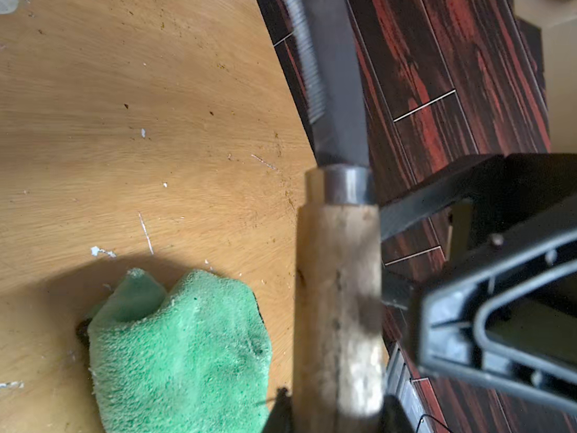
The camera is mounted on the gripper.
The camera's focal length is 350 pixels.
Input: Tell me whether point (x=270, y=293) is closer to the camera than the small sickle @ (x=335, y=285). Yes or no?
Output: no
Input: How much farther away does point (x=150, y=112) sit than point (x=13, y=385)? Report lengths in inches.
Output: Looks like 5.4 inches.
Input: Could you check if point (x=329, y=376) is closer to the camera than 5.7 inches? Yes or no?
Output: yes
